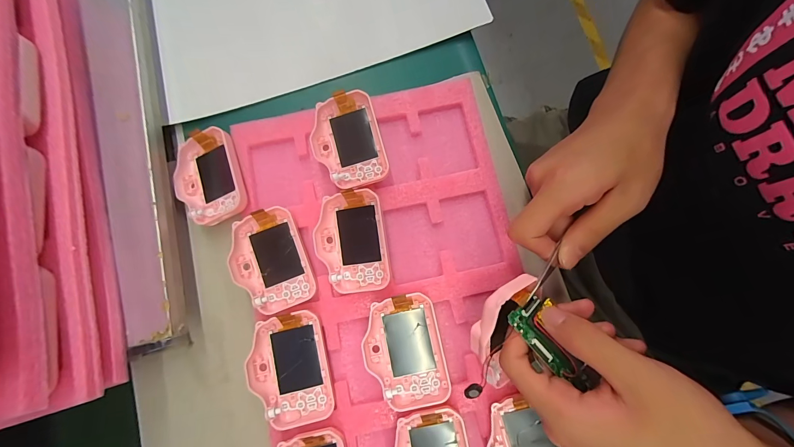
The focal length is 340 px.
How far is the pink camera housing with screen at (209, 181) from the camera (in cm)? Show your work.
Edges: (193, 131), (219, 223)
Actual span ≈ 8.5 cm
Span in the image = √((219 − 193)² + (223 − 131)²) = 96 px
Distance = focal length × actual span ÷ span in the image = 340 × 8.5 ÷ 96 = 30.1 cm
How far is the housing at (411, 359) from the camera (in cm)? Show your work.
Edges: (392, 297), (417, 409)
Actual span ≈ 9.3 cm
Span in the image = √((417 − 392)² + (409 − 297)²) = 115 px
Distance = focal length × actual span ÷ span in the image = 340 × 9.3 ÷ 115 = 27.5 cm
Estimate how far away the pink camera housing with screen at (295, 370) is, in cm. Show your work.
Edges: (276, 316), (298, 427)
Actual span ≈ 9.0 cm
Span in the image = √((298 − 276)² + (427 − 316)²) = 113 px
Distance = focal length × actual span ÷ span in the image = 340 × 9.0 ÷ 113 = 27.1 cm
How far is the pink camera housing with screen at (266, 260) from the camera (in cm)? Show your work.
Edges: (250, 213), (284, 309)
Actual span ≈ 8.6 cm
Span in the image = √((284 − 250)² + (309 − 213)²) = 102 px
Distance = focal length × actual span ÷ span in the image = 340 × 8.6 ÷ 102 = 28.7 cm
